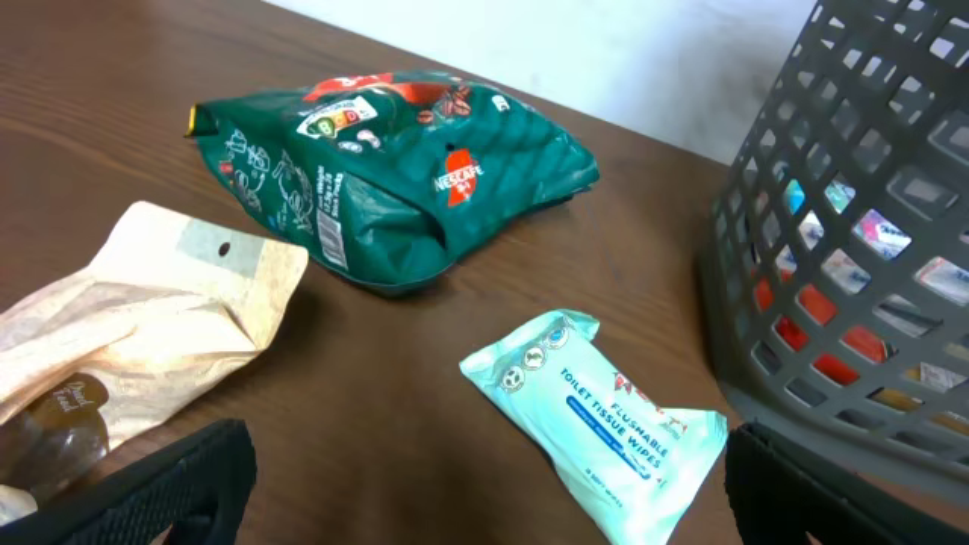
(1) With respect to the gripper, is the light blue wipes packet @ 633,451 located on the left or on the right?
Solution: Right.
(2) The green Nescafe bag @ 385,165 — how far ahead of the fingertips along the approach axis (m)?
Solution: Approx. 0.204 meters.
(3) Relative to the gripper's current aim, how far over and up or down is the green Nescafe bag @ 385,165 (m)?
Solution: 0.057 meters to the left / 0.005 meters up.
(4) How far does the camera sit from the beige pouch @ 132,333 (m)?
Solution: Approx. 0.192 meters.
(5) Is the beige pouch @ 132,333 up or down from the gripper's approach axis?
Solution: Down.
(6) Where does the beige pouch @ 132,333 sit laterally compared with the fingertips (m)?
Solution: 0.140 meters to the left.
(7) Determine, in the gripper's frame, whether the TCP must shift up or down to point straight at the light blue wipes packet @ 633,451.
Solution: Down.
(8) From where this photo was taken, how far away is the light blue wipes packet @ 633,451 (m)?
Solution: Approx. 0.220 meters.
